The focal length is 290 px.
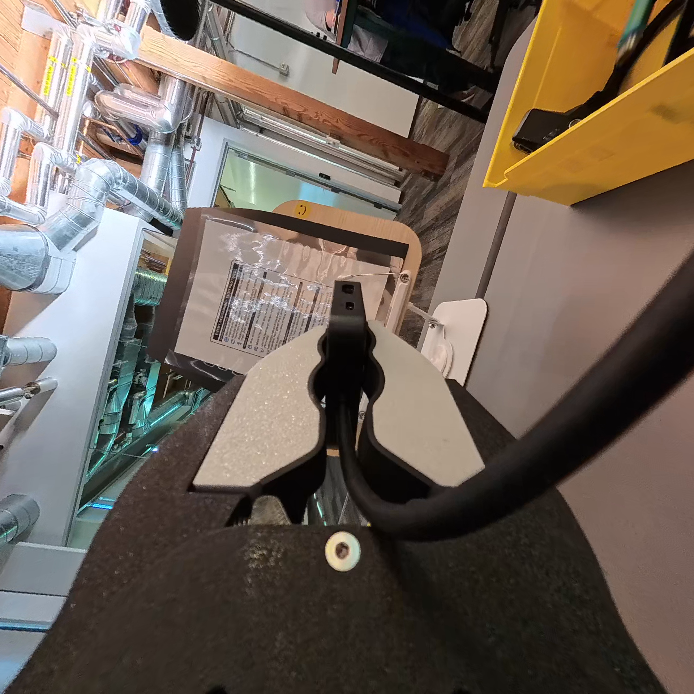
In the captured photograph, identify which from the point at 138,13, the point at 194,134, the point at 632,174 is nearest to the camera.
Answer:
the point at 632,174

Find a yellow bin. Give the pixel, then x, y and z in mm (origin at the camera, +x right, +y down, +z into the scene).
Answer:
[600, 131], at (188, -159, 215)

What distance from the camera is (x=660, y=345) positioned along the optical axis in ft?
0.104

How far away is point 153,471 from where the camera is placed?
65 mm

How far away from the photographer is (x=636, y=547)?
0.197 meters

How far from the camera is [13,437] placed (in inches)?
94.82

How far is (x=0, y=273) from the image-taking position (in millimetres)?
1896

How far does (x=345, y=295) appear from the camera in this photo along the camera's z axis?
117mm

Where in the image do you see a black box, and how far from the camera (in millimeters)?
(540,125), 295 millimeters

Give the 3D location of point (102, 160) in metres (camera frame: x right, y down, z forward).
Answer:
(-1.859, -1.414, 2.210)

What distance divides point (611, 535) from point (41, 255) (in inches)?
121.17

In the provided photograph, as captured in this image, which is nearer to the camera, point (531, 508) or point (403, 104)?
point (531, 508)

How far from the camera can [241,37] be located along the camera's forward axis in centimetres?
408.7

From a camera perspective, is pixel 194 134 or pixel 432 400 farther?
pixel 194 134

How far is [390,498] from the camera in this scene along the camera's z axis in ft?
0.240

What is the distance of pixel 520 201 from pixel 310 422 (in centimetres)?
48.3

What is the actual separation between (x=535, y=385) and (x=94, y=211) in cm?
303.0

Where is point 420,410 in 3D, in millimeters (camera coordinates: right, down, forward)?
(21, 18, 83)

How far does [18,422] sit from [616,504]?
3.678 metres
